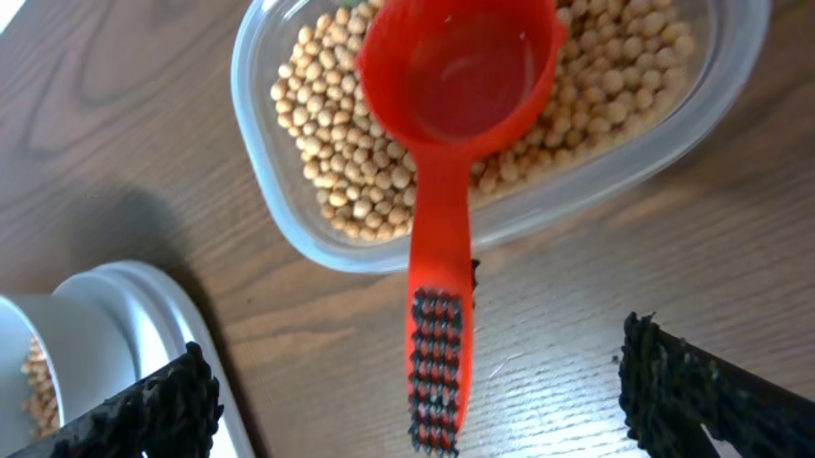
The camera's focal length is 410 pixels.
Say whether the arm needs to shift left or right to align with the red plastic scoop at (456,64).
The red plastic scoop at (456,64)? right.
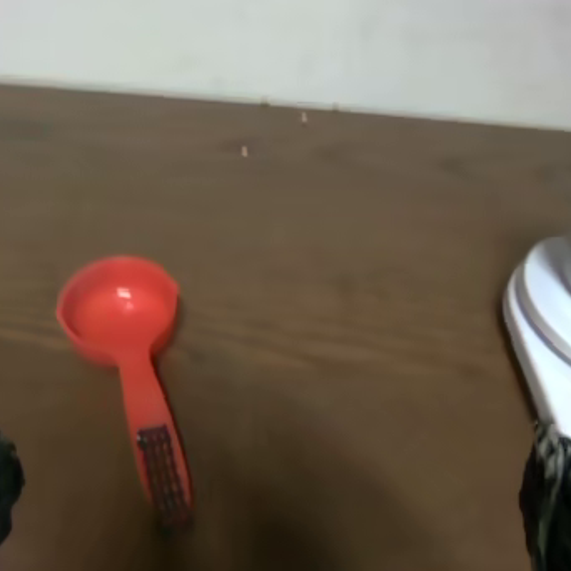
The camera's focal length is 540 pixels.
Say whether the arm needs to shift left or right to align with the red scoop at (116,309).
The red scoop at (116,309)? left.
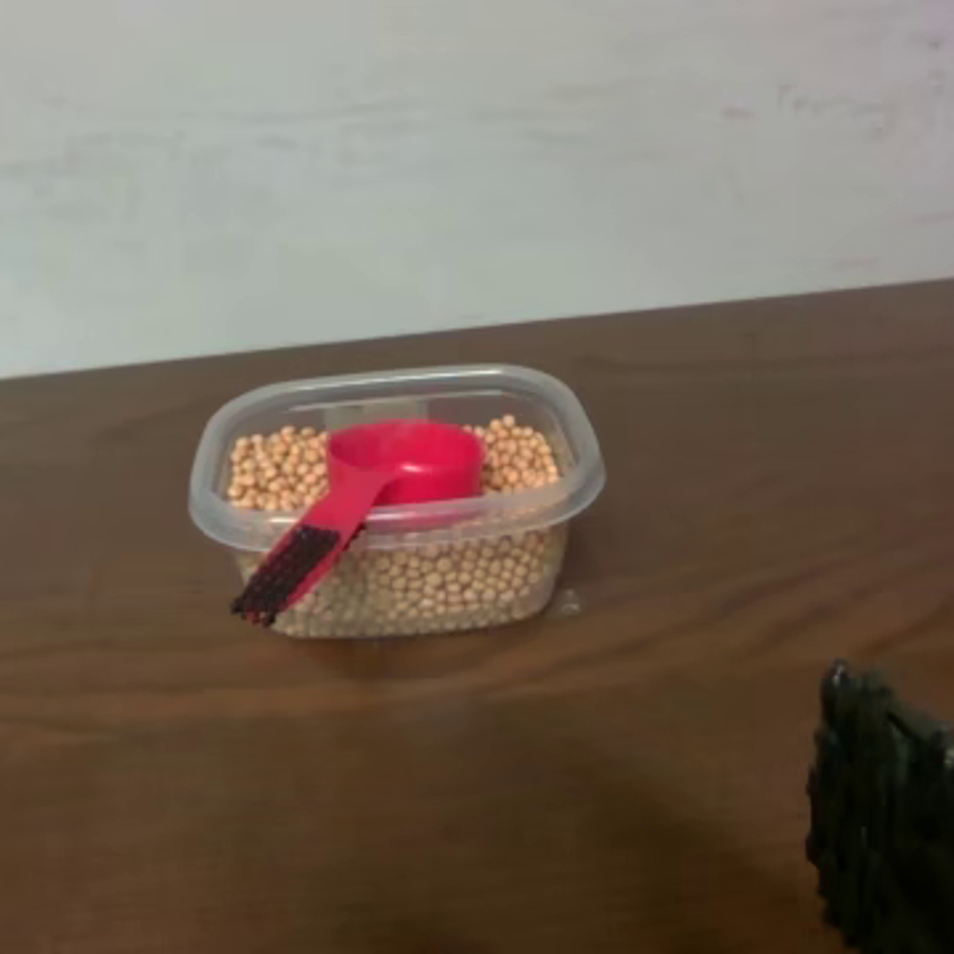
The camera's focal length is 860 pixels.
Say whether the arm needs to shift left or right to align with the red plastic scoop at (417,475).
The red plastic scoop at (417,475)? right.
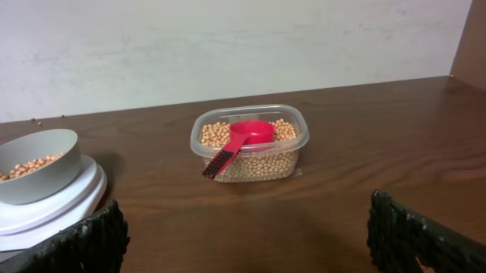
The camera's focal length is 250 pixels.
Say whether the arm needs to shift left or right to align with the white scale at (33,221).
The white scale at (33,221)? left.
